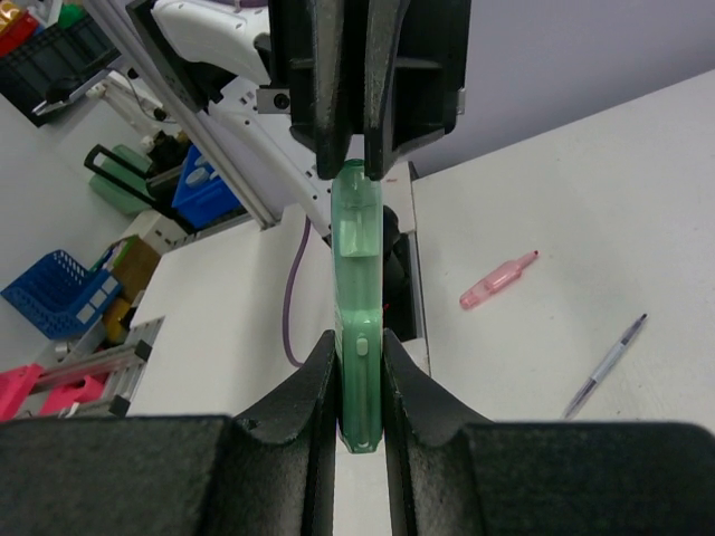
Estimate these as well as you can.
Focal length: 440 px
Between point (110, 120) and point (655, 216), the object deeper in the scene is point (110, 120).
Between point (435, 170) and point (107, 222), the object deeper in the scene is point (107, 222).
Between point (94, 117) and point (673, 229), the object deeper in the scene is point (94, 117).
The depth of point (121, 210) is 9.2 feet.
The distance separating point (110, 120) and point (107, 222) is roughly 2.5 feet.
